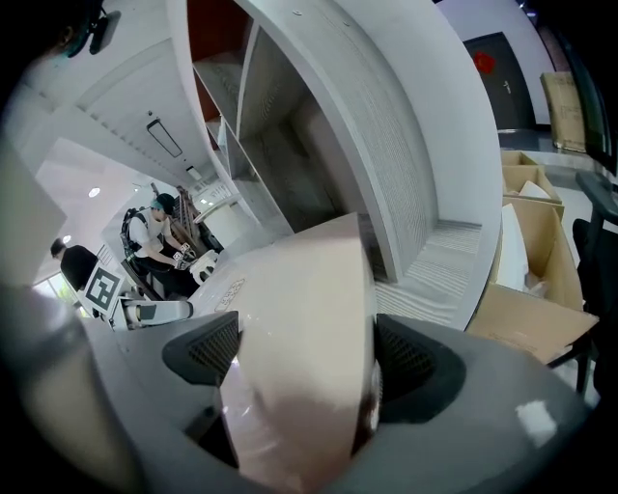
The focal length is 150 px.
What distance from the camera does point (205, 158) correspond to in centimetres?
294.0

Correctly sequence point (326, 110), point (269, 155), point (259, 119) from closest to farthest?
1. point (326, 110)
2. point (259, 119)
3. point (269, 155)

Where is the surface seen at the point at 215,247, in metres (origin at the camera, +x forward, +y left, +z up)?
(3.617, 2.564, -0.071)

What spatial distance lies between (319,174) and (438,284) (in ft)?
1.06

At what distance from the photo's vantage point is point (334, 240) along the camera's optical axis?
0.12 m

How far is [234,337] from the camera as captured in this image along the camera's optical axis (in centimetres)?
7.5

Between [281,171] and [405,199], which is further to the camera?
[281,171]

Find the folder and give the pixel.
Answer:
[299, 328]

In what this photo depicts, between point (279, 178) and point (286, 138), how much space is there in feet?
0.33

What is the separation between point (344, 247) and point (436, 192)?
0.540 ft

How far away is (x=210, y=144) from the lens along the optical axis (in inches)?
23.07

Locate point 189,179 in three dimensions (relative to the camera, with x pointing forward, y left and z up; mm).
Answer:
(3289, 3414, 1858)

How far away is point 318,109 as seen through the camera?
210mm

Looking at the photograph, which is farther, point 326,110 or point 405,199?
point 405,199

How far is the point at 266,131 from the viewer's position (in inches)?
10.40

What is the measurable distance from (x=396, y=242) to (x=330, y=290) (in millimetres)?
81

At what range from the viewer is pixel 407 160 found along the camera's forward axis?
0.363ft

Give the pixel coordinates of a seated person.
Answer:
[159, 242]

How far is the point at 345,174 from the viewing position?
0.906ft
